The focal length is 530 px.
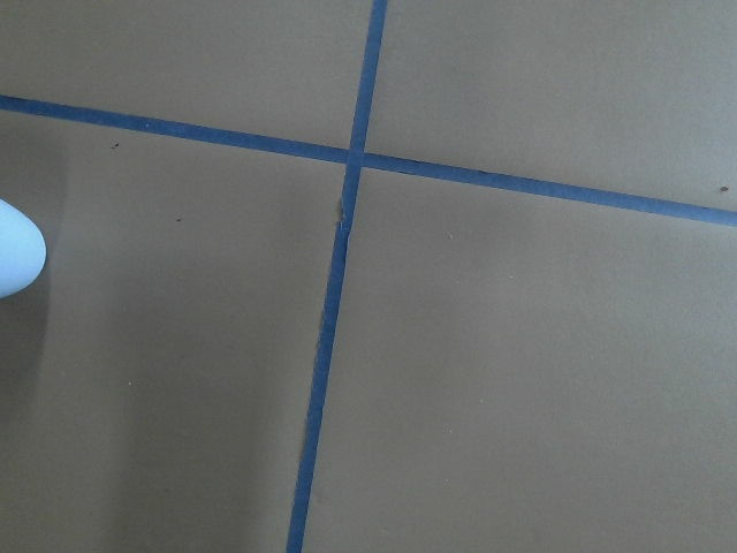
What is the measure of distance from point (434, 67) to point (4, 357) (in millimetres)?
347

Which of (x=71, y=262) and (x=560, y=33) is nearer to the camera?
(x=71, y=262)

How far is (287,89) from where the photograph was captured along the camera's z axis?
364 mm

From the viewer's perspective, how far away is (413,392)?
0.36 metres

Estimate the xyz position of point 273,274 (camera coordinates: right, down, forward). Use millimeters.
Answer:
(-65, 0, 358)

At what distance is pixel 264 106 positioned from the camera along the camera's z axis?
1.189ft

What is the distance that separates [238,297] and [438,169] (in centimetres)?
16.1

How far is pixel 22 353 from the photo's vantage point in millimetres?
347

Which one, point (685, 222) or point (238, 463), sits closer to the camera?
point (238, 463)

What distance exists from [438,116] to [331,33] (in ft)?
0.31

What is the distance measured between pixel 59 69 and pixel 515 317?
0.35 meters

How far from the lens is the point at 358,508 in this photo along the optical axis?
35.4 cm

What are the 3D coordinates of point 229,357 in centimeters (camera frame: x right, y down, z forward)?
(-9.3, 5.5, 35.4)

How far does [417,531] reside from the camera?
0.35 meters

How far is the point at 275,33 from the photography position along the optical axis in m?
0.36

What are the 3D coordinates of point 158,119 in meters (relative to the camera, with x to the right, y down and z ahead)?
(-0.142, -0.105, 0.358)

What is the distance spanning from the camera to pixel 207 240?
0.36m

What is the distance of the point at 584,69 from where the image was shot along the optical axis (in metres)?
0.38

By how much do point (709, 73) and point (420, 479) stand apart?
35.2cm

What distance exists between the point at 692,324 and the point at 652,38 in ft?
0.67
